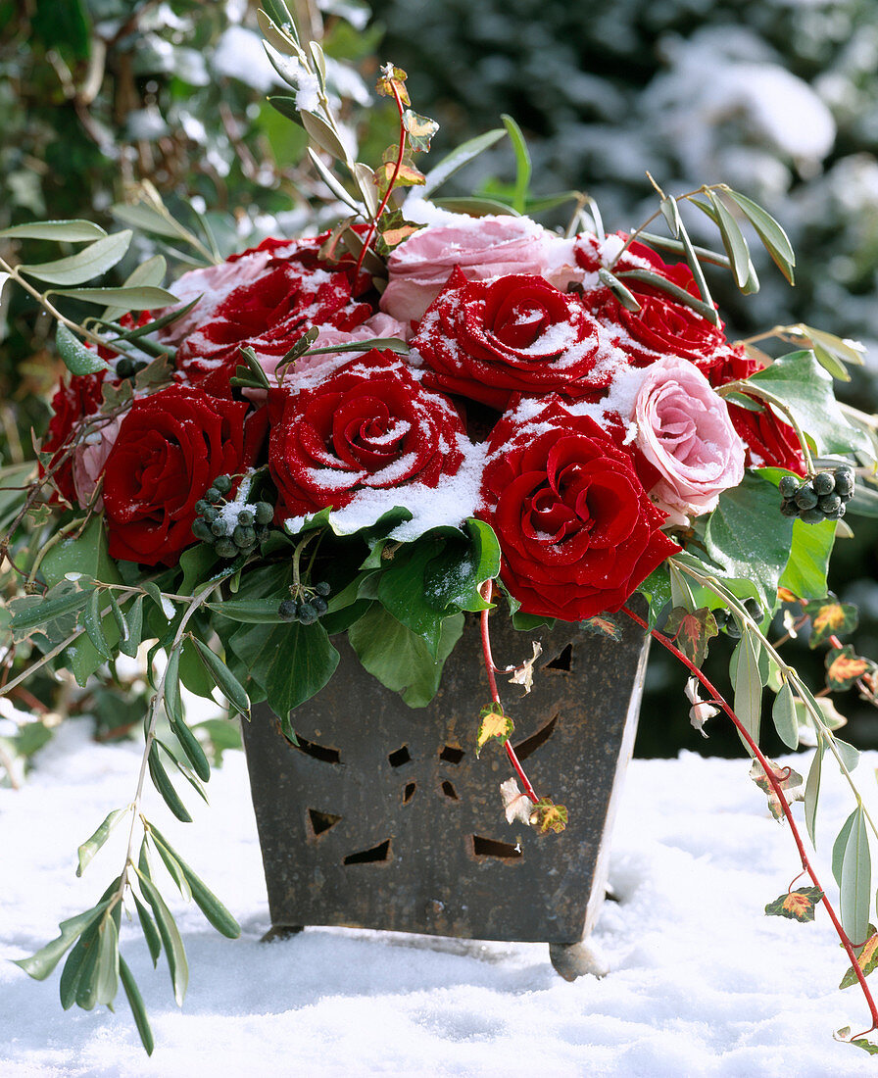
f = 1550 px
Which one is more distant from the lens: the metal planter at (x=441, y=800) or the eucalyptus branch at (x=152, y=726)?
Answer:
the metal planter
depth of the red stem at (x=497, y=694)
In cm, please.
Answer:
approx. 64.2 centimeters
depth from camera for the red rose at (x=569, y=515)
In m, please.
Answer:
approx. 0.611 meters
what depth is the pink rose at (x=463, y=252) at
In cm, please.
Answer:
approx. 69.6 centimeters
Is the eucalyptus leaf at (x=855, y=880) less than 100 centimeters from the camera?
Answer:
yes
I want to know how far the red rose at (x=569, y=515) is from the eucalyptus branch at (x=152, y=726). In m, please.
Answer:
approx. 0.181 meters
